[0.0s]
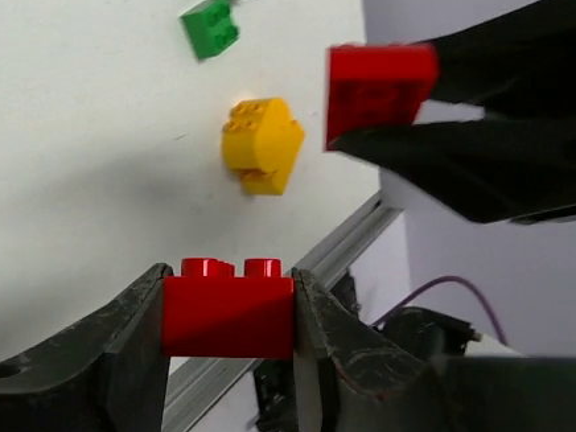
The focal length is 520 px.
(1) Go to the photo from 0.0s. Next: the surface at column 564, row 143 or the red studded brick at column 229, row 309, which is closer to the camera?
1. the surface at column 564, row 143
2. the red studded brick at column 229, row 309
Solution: 2.
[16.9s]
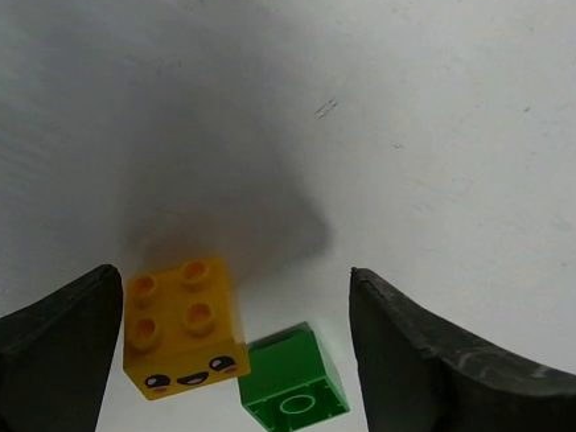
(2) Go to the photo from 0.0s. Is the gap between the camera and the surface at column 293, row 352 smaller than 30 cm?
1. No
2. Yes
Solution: 2.
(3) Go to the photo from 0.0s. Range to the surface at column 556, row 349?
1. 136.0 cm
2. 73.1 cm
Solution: 2.
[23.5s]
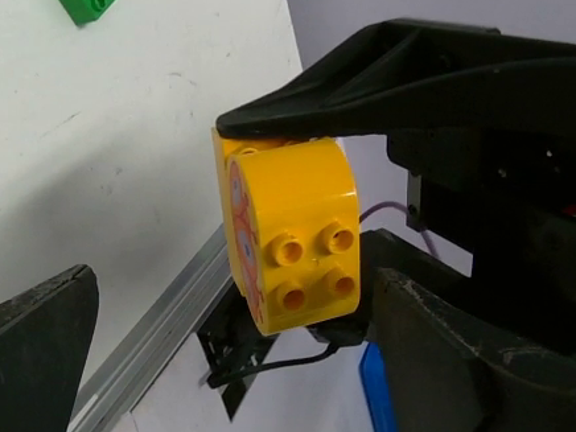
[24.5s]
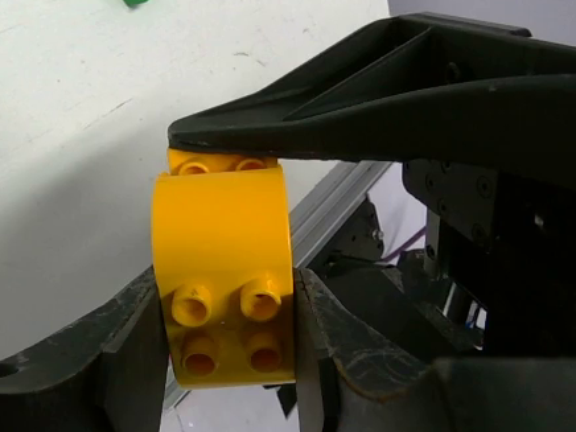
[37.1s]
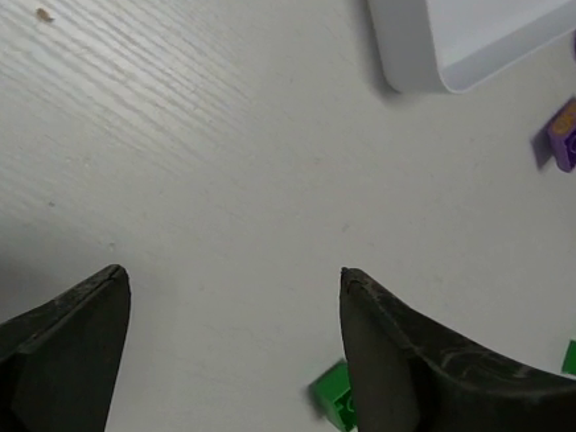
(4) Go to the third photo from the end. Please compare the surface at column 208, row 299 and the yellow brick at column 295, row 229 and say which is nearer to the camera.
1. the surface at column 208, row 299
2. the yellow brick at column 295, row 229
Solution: 2.
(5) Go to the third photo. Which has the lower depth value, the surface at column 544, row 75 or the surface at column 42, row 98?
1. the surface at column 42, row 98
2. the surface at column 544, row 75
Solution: 2.
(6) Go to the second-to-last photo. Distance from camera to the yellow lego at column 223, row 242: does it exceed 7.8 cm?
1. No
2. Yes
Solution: 2.
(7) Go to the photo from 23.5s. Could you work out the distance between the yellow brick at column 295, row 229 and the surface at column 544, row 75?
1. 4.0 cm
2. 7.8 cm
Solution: 2.
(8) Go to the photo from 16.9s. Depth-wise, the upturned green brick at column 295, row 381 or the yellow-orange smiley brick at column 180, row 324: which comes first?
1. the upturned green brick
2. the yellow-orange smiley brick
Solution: 2.
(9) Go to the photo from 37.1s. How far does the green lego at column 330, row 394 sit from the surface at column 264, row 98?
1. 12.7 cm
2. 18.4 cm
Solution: 2.
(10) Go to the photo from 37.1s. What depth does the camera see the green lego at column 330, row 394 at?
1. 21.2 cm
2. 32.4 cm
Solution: 2.
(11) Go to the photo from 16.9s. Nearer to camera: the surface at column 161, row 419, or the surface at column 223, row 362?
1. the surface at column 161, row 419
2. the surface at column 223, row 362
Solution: 2.
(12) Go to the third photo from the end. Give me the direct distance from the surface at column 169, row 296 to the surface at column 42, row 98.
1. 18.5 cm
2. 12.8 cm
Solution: 1.
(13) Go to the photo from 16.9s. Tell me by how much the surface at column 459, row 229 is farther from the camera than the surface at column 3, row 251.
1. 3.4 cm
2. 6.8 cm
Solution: 1.
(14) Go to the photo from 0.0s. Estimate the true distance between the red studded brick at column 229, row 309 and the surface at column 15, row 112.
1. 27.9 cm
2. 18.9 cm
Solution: 2.
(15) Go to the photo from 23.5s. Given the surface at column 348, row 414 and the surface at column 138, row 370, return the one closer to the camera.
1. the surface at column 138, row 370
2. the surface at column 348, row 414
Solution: 1.
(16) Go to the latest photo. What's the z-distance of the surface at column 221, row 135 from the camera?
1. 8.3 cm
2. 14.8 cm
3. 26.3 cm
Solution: 3.
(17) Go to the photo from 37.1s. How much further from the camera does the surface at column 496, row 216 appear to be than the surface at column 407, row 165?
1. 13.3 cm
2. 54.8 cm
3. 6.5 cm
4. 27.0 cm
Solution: 3.
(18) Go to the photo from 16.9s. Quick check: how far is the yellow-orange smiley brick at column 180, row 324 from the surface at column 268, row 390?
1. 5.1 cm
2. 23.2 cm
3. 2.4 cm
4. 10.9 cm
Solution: 1.
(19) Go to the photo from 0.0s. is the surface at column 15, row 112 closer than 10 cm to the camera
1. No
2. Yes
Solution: 1.
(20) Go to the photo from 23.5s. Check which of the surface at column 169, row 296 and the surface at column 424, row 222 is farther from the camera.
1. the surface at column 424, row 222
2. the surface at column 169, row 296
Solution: 2.
